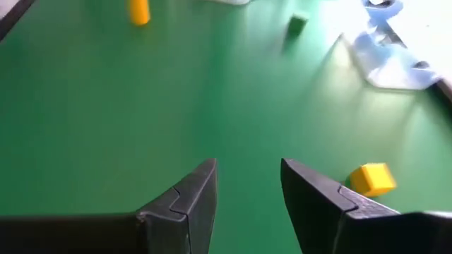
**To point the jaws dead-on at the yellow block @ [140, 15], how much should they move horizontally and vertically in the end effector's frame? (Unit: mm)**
171 millimeters left, 100 millimeters up

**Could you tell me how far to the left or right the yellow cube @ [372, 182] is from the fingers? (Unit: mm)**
150 millimeters right

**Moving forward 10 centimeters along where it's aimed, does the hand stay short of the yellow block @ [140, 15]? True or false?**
True

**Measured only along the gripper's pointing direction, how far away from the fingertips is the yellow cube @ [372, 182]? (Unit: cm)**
12.8 centimeters

